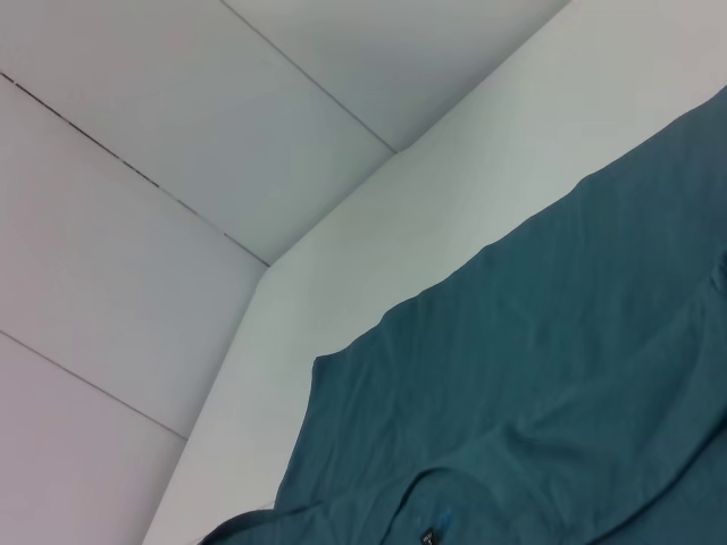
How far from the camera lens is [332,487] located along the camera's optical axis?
0.596 metres

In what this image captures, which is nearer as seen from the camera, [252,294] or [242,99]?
[242,99]

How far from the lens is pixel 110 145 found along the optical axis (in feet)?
3.907

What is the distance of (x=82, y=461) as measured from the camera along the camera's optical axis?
97.1 cm

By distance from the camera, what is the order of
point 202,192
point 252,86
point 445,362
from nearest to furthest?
point 445,362, point 252,86, point 202,192

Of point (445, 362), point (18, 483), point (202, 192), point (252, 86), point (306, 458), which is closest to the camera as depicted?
point (445, 362)

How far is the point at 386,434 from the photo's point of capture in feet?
1.896

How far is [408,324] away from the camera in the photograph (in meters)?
0.668

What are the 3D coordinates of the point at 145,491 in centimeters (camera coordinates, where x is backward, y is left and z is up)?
(-100.9, 32.6, -31.4)

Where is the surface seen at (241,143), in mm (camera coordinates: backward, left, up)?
(-1125, 210, 216)

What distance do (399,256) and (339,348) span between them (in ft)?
0.424

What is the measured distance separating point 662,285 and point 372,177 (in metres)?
0.732

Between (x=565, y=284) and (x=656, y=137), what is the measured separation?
134 millimetres

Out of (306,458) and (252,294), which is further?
(252,294)

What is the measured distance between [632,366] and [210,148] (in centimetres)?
89.4

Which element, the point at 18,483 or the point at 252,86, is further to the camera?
the point at 252,86

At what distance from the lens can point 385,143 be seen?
1.063 meters

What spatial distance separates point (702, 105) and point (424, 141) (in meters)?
0.539

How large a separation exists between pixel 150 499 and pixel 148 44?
2.182ft

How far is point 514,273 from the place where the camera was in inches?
22.43

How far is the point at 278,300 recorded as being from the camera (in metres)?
1.131

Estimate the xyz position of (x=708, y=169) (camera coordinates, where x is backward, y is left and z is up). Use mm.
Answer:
(-452, -220, 69)

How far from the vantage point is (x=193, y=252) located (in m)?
1.255
